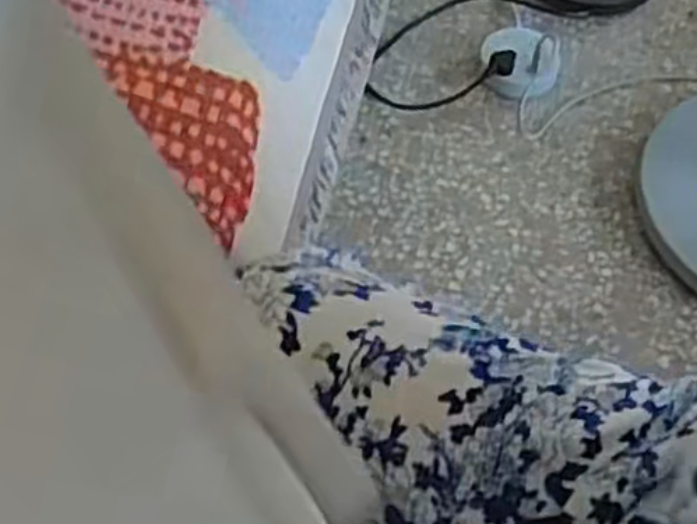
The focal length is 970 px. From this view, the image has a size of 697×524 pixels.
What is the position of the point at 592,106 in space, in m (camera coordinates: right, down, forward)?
(0.304, -0.193, 1.180)

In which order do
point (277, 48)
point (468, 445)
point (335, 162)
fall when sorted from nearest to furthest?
1. point (468, 445)
2. point (277, 48)
3. point (335, 162)

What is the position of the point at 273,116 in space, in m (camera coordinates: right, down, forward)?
(-0.052, -0.102, 0.688)

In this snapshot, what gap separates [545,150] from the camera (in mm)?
1146

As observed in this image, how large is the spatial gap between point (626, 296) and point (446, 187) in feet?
0.793

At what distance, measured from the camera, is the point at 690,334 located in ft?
3.303

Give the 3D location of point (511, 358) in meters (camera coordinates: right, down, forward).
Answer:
(0.092, 0.054, 0.546)

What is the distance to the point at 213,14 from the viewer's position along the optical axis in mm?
671

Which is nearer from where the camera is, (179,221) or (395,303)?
(179,221)

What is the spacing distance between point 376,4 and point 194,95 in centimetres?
29.7

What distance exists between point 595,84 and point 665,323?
339mm

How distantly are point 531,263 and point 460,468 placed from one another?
57.2 cm

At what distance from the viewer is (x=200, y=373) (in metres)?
0.439

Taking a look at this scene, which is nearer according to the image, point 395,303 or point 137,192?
point 137,192

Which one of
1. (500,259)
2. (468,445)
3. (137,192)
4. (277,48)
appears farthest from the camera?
(500,259)

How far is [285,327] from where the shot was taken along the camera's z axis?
53.6 centimetres

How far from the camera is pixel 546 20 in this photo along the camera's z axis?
126.4 cm

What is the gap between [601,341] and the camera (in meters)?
1.011

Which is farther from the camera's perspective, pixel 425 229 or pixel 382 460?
pixel 425 229

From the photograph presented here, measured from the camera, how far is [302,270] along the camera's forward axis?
0.564 m

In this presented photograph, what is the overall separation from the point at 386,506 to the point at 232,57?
12.43 inches

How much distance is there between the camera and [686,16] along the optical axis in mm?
1258

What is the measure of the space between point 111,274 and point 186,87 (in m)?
0.262
